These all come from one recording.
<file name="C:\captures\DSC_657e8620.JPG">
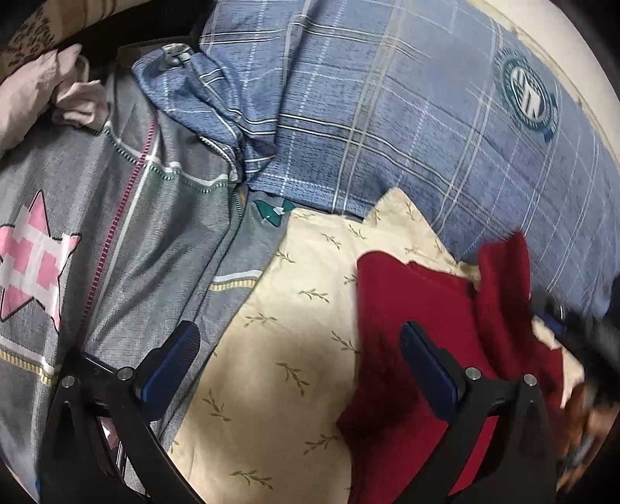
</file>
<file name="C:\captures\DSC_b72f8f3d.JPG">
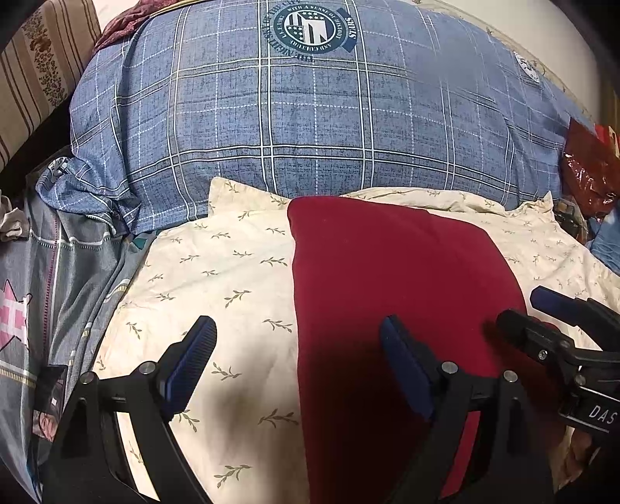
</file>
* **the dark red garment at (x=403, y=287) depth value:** 5.5 inches
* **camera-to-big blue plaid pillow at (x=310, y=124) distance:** 12.2 inches
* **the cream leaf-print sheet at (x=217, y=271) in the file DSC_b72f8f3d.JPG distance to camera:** 9.4 inches
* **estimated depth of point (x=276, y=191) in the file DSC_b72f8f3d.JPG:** 13.4 inches
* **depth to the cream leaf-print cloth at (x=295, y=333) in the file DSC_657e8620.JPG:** 6.4 inches
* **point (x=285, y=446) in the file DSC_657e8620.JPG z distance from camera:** 4.3 inches
